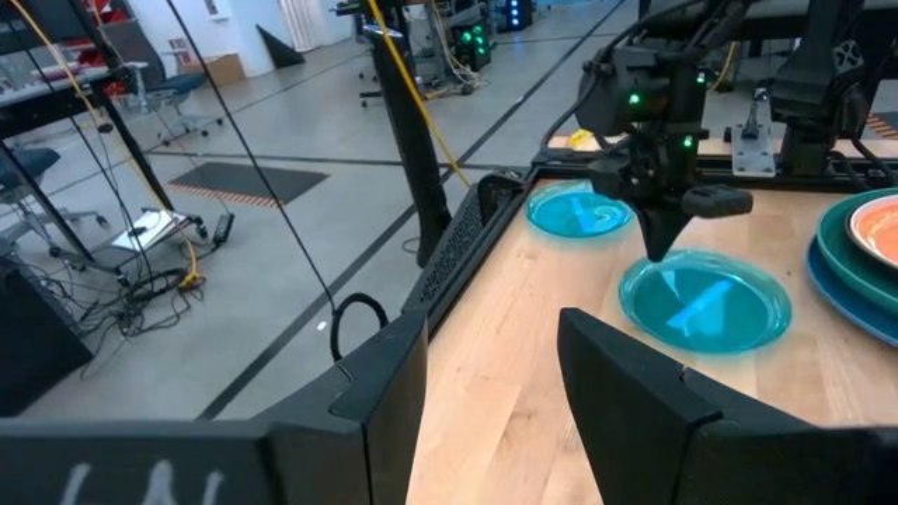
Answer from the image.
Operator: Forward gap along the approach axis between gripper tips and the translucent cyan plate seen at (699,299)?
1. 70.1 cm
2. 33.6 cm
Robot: 2
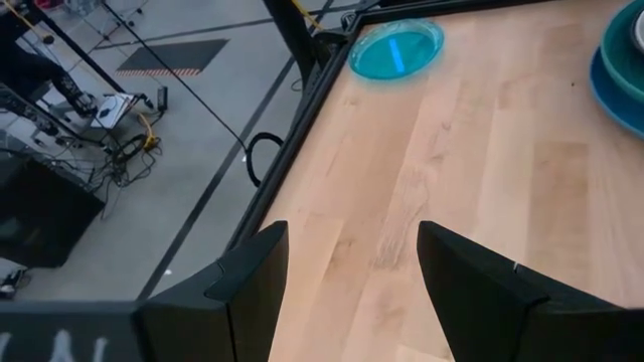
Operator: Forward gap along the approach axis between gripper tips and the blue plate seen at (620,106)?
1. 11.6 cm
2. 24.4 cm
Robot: 2
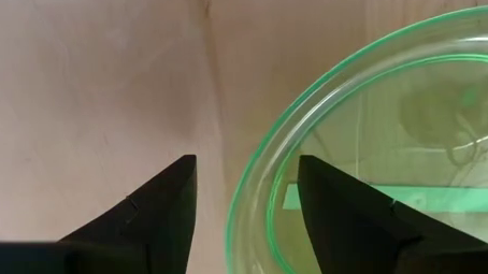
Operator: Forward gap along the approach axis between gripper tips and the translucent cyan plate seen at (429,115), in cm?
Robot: 2.0 cm.
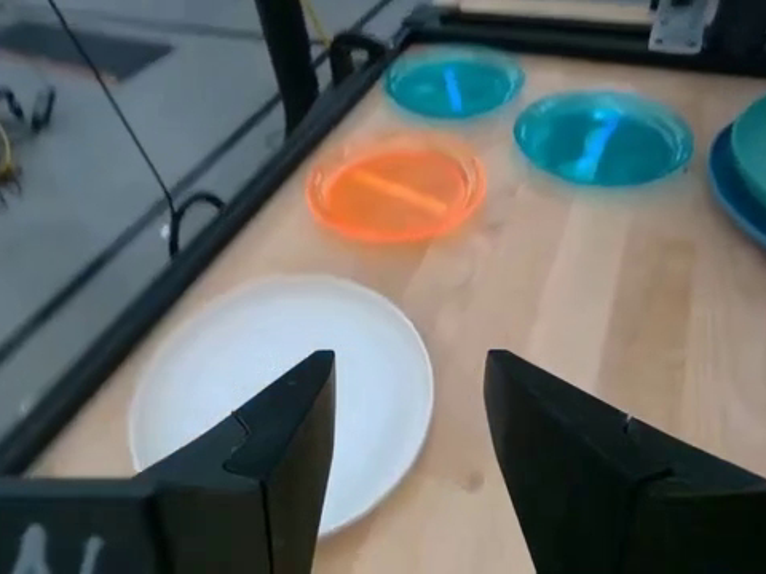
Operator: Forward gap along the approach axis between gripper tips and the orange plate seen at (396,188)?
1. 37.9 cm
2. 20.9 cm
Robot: 1
